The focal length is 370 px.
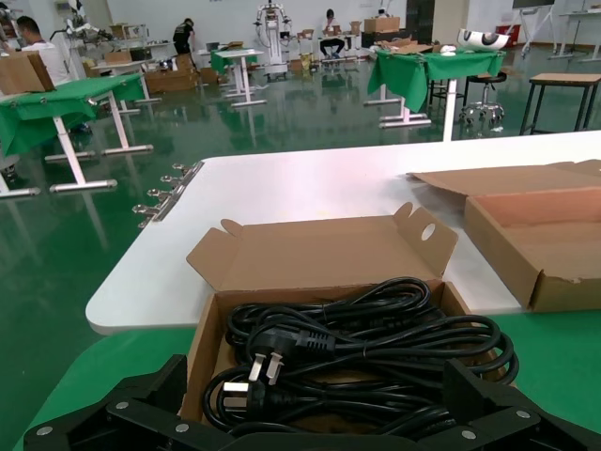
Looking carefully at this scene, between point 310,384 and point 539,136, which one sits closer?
point 310,384

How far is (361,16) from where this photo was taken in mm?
6283

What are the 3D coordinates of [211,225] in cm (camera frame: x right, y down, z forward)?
(-14.2, 0.5, 60.8)

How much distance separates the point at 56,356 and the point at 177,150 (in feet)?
8.467

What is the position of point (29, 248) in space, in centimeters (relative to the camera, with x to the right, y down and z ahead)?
(-164.3, 15.5, 222.9)

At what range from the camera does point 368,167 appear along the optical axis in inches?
31.11

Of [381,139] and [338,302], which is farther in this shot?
[381,139]

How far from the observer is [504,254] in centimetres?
42.3

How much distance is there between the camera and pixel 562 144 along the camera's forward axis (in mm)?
819

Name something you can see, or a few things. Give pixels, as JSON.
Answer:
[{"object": "cords", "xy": [376, 329]}]

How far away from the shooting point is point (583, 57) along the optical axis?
17.053 ft

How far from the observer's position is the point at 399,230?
0.516 metres

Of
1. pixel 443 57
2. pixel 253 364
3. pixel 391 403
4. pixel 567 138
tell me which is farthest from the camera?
pixel 443 57

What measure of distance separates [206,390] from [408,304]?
19.9 centimetres

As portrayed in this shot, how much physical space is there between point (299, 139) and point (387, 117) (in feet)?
3.398

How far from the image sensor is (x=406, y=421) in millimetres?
256

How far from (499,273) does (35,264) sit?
2377 millimetres

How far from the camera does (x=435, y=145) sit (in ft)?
2.905
